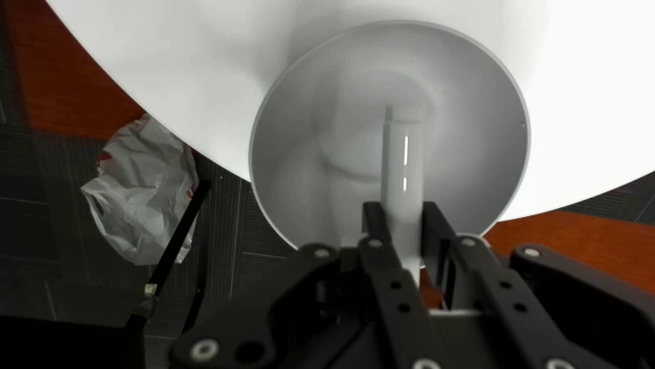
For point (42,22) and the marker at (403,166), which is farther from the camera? Point (42,22).
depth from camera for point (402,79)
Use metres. 0.256 m.
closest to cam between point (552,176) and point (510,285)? Point (510,285).
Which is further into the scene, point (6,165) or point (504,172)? Point (6,165).
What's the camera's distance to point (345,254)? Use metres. 0.129 m.
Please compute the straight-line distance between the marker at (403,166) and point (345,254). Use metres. 0.049 m.
